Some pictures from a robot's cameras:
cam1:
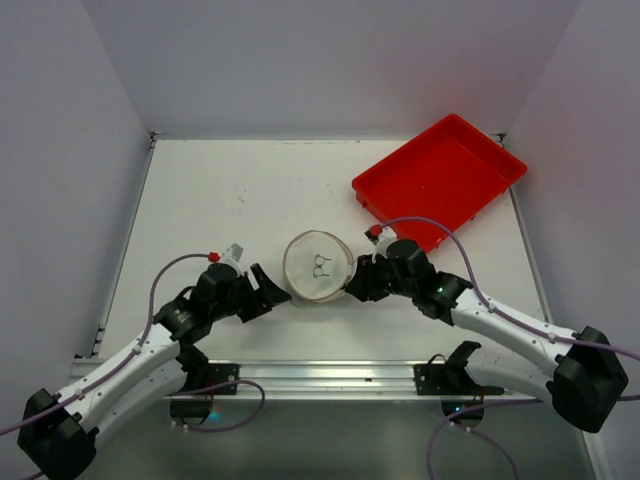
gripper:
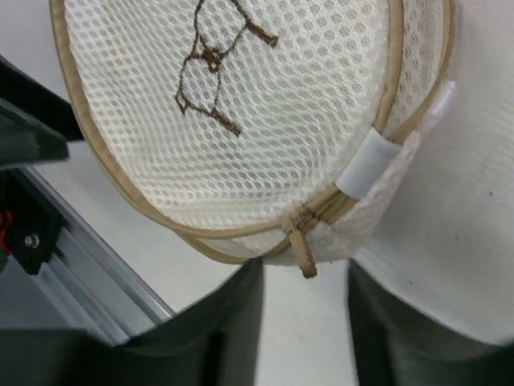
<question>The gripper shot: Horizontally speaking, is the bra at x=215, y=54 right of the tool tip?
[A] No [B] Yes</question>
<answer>A</answer>
